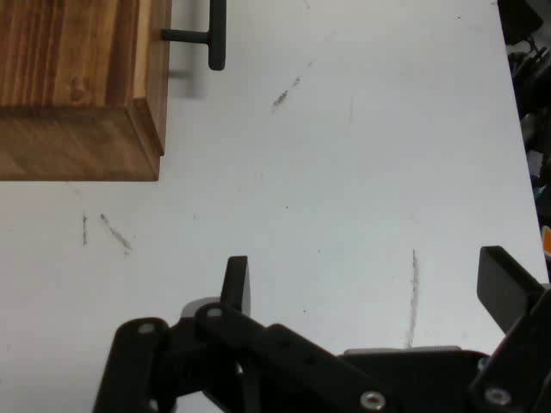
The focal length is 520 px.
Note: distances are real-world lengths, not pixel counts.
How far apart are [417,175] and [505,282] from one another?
0.321 metres

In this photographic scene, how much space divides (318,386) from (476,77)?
48.1 cm

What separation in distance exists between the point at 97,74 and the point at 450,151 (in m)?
0.310

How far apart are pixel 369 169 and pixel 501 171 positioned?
121 mm

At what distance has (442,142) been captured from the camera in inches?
19.03

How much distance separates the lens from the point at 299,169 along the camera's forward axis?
0.461 m

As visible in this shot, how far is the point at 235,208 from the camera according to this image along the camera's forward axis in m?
0.444

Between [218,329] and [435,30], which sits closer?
[218,329]

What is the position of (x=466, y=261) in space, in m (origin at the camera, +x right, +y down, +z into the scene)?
(0.161, 0.048, 0.443)

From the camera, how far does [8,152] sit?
394mm

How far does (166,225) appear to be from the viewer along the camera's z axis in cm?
43.3

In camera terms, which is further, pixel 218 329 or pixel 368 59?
pixel 368 59

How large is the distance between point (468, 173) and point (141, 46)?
301 millimetres

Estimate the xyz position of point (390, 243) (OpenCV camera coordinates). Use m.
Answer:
(0.097, 0.032, 0.444)

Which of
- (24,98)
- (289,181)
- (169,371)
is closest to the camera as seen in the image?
(169,371)

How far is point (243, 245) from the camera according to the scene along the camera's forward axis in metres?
0.432

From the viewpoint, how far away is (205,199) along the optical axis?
1.457 feet

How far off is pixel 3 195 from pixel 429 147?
1.215 ft

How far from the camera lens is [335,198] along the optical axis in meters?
0.454

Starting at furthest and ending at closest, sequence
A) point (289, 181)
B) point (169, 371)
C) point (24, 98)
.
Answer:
point (289, 181) → point (24, 98) → point (169, 371)

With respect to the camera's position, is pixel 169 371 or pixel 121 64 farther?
pixel 121 64

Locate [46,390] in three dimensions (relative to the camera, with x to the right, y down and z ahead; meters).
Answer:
(-0.166, 0.134, 0.380)

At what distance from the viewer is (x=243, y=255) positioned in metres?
0.429
